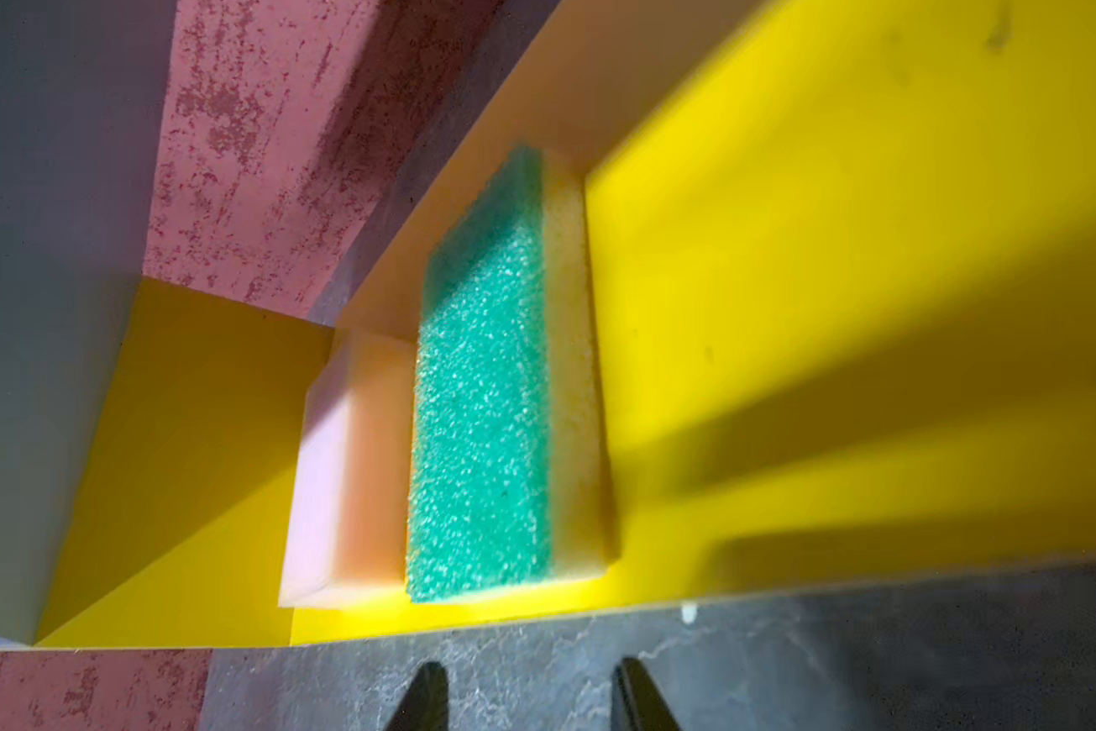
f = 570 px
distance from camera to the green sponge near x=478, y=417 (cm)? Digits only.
15.5
